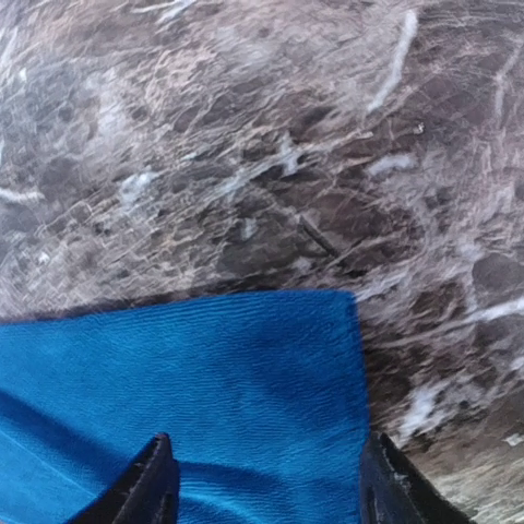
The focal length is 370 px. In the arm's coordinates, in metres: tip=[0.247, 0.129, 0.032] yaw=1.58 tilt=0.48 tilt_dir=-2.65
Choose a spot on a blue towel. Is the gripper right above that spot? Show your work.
Blue towel: pixel (43, 408)
Going straight down, the gripper lands at: (284, 419)
Error right in the image ≈ -0.114 m
Error up in the image ≈ -0.017 m (measured parallel to the ground, though from here the point appears above the landing spot)
Image right, in the arm's axes = (cos(yaw), sin(yaw)) = (cos(1.58), sin(1.58)) = (-0.009, 1.000)
Image up, in the arm's axes = (-sin(yaw), cos(yaw)) = (-1.000, -0.009)
Move = error right × image right + error up × image up = -0.114 × (-0.009, 1.000) + (-0.017) × (-1.000, -0.009) = (0.018, -0.114) m
Target = tip + move = (0.247, 0.129) + (0.018, -0.114) = (0.265, 0.015) m
Length of the move = √(0.018² + (-0.114)²) = 0.115 m
Lined up (within 0.02 m)? 0.115 ≥ 0.02, so no
